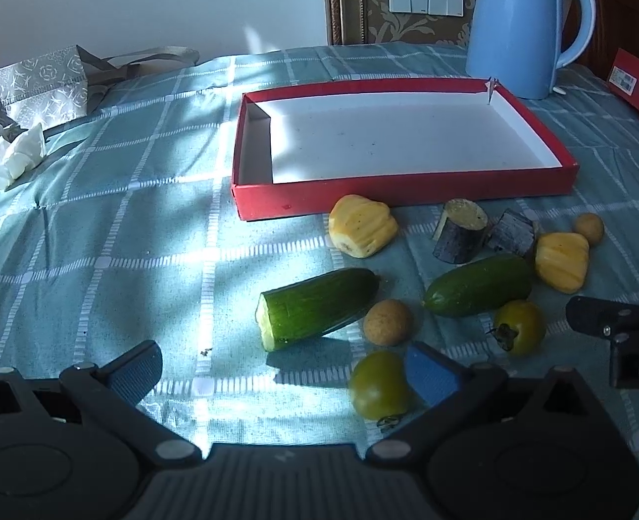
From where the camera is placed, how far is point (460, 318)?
0.22 meters

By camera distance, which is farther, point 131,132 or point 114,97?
point 114,97

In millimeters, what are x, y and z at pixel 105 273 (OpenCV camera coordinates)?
(-161, 11, 246)

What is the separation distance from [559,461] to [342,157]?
1.023 ft

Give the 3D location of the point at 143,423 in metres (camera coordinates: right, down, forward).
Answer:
(-0.036, 0.034, 0.065)

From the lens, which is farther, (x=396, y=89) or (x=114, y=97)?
(x=114, y=97)

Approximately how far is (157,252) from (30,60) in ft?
1.40

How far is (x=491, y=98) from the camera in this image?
15.91 inches

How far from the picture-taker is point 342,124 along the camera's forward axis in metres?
0.38

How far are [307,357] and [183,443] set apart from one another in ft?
0.49

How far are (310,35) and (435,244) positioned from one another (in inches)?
24.05

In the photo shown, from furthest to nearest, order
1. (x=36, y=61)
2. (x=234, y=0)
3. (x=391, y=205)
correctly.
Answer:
(x=234, y=0) > (x=36, y=61) > (x=391, y=205)

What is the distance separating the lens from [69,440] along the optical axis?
0.170 feet

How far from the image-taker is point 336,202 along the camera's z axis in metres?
0.28

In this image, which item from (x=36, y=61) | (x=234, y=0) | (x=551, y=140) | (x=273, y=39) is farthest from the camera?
(x=273, y=39)

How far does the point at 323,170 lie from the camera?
1.056 feet

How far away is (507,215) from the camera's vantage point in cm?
23.8

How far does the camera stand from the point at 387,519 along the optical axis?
0.147 ft

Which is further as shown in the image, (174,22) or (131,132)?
(174,22)

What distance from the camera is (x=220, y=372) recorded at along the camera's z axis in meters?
0.20

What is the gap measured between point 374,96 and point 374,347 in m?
0.30

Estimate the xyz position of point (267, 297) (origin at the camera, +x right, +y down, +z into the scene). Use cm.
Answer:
(-2.8, 2.0, 19.8)

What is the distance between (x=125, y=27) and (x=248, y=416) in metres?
0.79
